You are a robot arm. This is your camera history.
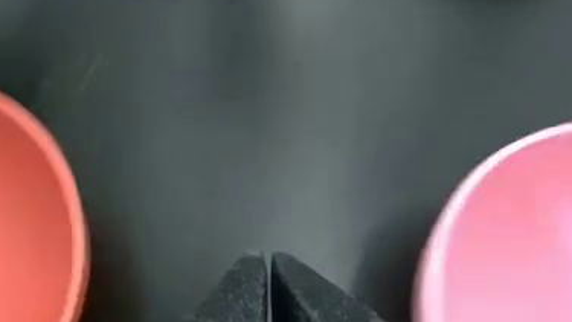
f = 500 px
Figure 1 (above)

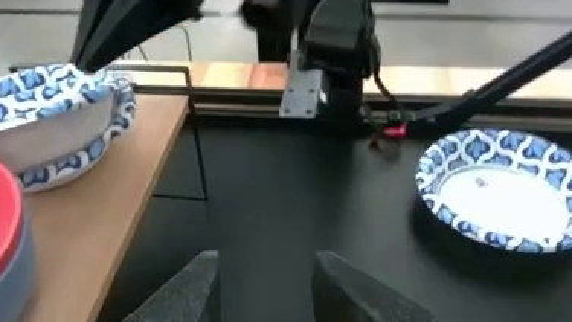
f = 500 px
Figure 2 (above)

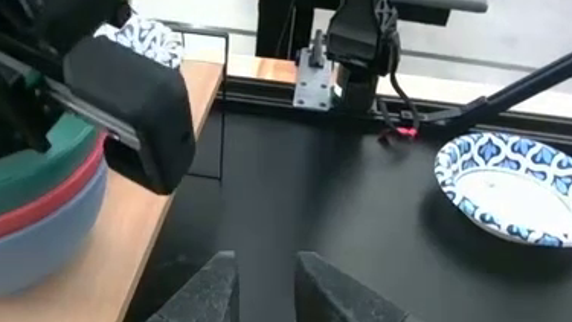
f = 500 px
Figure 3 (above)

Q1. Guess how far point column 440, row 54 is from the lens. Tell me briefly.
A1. 295.1 centimetres, roughly.

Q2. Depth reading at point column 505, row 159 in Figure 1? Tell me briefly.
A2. 19.4 centimetres or so.

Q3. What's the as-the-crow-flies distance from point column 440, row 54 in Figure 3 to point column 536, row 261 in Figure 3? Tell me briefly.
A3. About 257.3 centimetres, straight-line.

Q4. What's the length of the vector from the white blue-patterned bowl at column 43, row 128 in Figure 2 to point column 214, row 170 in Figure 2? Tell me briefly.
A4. That's roughly 32.2 centimetres.

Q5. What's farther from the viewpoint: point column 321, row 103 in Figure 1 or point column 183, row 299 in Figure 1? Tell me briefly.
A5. Point column 321, row 103 in Figure 1 lies farther out.

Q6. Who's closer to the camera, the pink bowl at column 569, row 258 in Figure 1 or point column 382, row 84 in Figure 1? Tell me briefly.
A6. The pink bowl at column 569, row 258 in Figure 1, I think.

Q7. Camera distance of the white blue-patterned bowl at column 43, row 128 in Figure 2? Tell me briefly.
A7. 33.9 centimetres or so.

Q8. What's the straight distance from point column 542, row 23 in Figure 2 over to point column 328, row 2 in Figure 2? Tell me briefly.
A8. About 252.7 centimetres.

